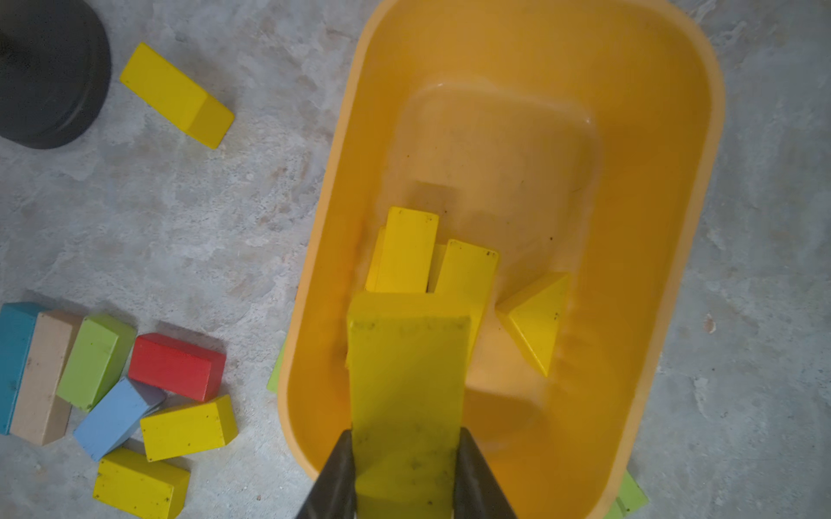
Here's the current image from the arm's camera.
**Question:** If arms enter from the left and right edges of the photo and the nearer arm always does the grasp, should the left arm take the yellow bar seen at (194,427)?
**Answer:** yes

**Question:** To bring the yellow block seen at (197,114) to the middle of the view, should the image content be dragged left or right?
**Answer:** right

